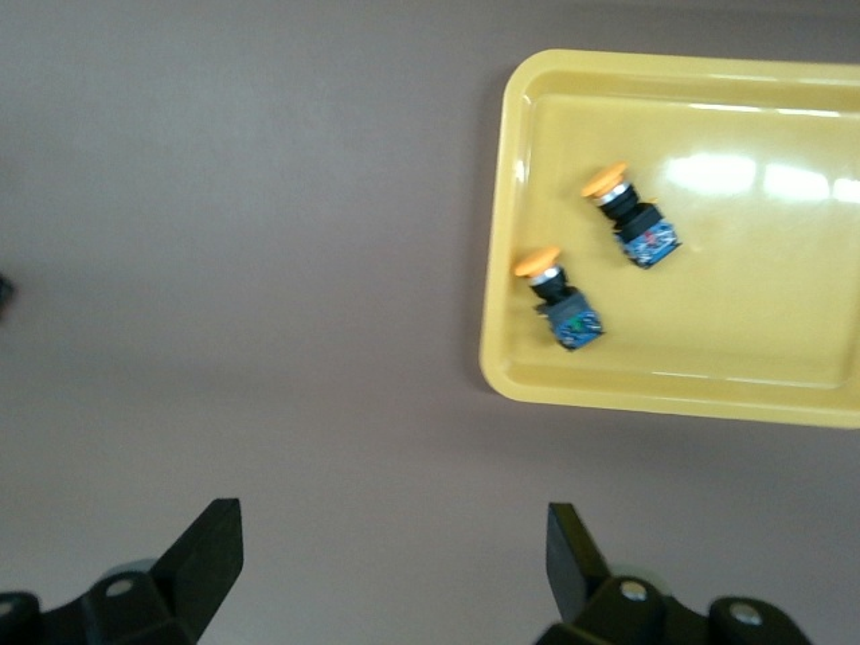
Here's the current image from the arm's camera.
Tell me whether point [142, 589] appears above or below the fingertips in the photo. Point [142, 589] appears below the fingertips in the photo.
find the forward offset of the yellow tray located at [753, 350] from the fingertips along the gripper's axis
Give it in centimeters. About 26.7 centimeters, forward only.
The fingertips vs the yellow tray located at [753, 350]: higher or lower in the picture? In the picture, the fingertips appear lower than the yellow tray located at [753, 350].
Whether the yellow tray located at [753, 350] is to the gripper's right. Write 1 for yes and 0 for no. 1
